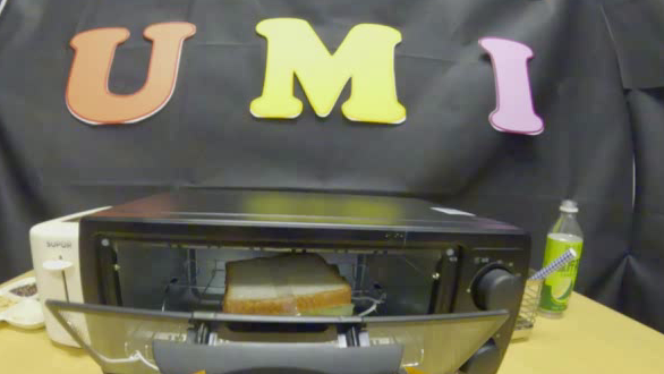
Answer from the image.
range to the white appliance @ [57, 260] (centimetres): 28
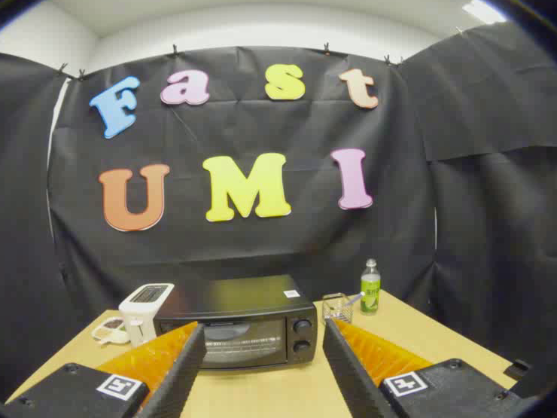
range to the green bottle @ [370, 287] (centimetres): 67
